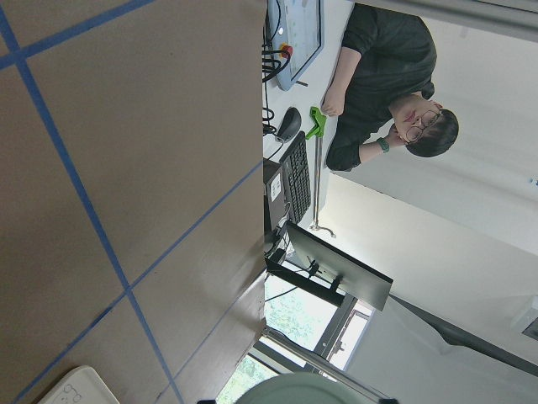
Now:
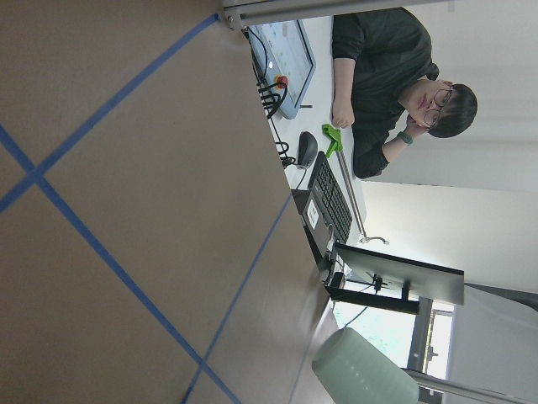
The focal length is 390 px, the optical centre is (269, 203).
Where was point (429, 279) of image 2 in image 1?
[361, 278]
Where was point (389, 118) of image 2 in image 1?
[375, 121]
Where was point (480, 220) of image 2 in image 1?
[423, 242]
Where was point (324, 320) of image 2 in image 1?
[254, 287]
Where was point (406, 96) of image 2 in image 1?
[397, 105]
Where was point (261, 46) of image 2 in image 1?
[276, 9]
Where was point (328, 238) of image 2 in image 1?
[282, 215]
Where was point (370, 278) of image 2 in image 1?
[308, 262]
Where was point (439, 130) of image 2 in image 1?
[416, 147]
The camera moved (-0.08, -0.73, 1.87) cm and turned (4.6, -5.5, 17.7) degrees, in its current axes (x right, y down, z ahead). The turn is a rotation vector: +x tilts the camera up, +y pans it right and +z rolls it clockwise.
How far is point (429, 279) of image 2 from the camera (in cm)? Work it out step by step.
Same point in image 1: (361, 278)
Lens distortion: small
With the camera's turn undone = (361, 278) rotated by (-4.6, 5.5, -17.7) degrees = (427, 274)
Disparity in y = 274 - 279 = -5 px, too small to triangulate
Depth ~ 104.3 cm
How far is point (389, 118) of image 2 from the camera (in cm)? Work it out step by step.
Same point in image 1: (375, 121)
Lens distortion: small
With the camera's turn undone = (375, 121) rotated by (-4.6, 5.5, -17.7) degrees = (388, 117)
Disparity in x = 388 - 389 = -1 px, too small to triangulate
Depth ~ 152.9 cm
